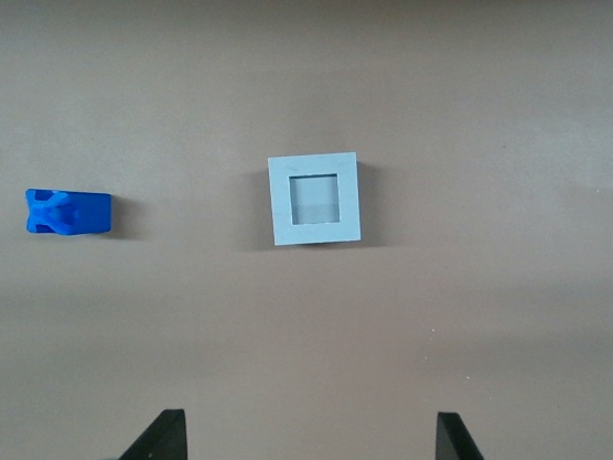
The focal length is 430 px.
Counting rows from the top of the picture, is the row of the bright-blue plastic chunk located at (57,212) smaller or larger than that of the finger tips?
smaller
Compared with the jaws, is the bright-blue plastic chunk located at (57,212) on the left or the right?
left
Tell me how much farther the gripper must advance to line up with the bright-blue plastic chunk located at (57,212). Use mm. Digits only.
290
